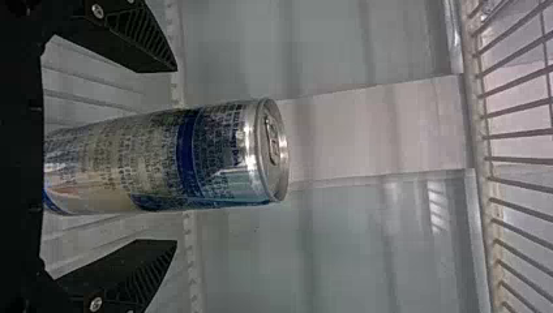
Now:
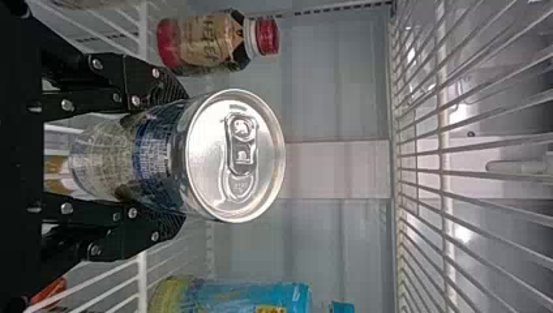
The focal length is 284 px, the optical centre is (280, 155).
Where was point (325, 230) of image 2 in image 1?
[361, 226]
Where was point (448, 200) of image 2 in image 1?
out of view
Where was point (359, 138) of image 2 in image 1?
[404, 80]
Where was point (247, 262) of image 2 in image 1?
[249, 281]
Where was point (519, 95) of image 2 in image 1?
out of view
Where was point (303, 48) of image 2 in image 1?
out of view
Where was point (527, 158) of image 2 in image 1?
out of view
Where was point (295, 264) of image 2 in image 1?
[320, 279]
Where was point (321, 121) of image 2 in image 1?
[342, 62]
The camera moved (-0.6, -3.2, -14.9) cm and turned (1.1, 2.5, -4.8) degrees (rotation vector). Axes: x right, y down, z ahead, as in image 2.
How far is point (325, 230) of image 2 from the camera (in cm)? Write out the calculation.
Match in image 1: (361, 226)
Lens distortion: small
With the camera's turn undone = (361, 226) rotated by (-1.1, -2.5, 4.8) degrees = (342, 237)
Disparity in x = 342 − 325 = 17 px
Pixels from centre = 342 − 280 = 62 px
Depth = (focal length × move right − pixels from centre × move ahead) / disparity = (284 × (-0.6) − 62 × (-14.9)) / 17 = (-170.4 − (-923.8)) / 17 = 753.4 / 17 = 44.3 cm
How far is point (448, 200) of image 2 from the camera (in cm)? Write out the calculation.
Match in image 1: out of view, so can't triangulate
Estimated depth ≈ 22.6 cm
